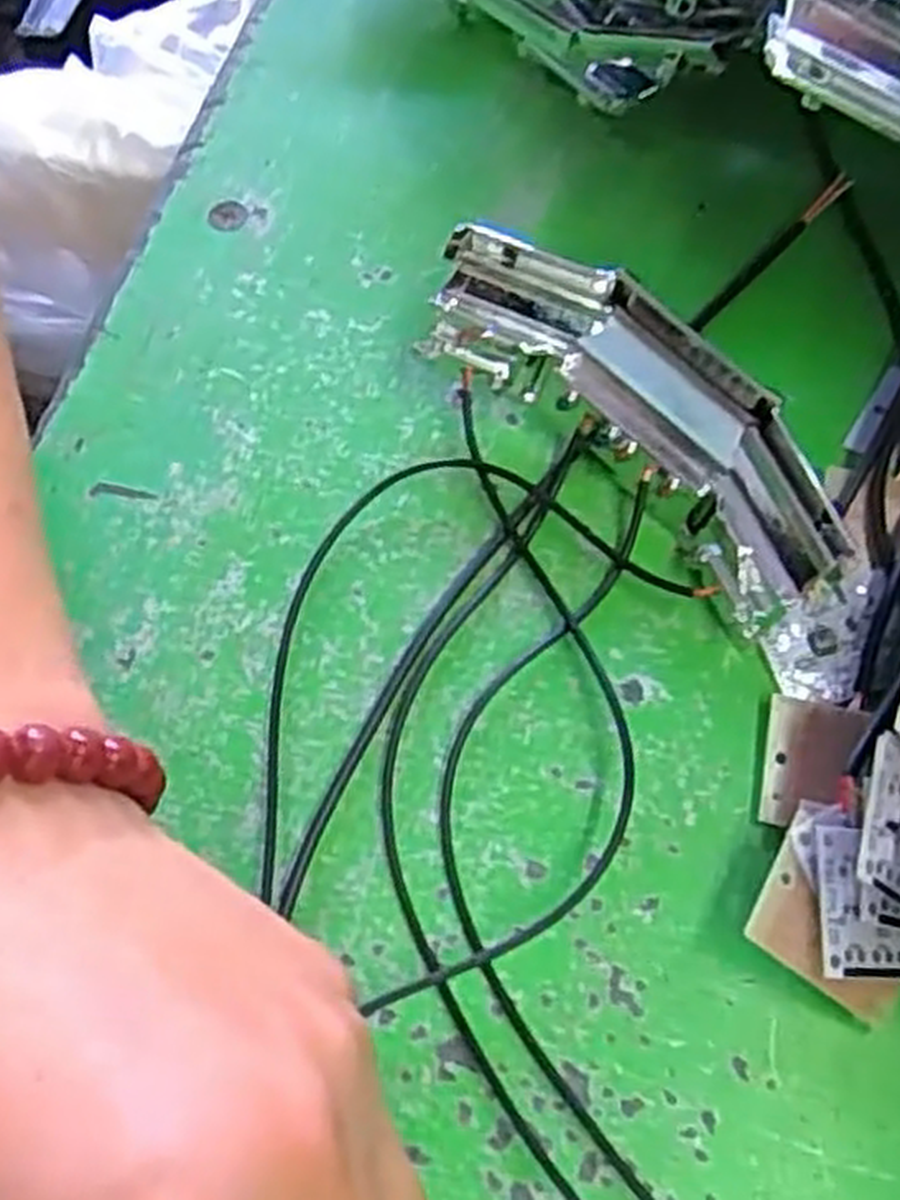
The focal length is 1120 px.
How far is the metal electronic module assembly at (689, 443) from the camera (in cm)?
23.0
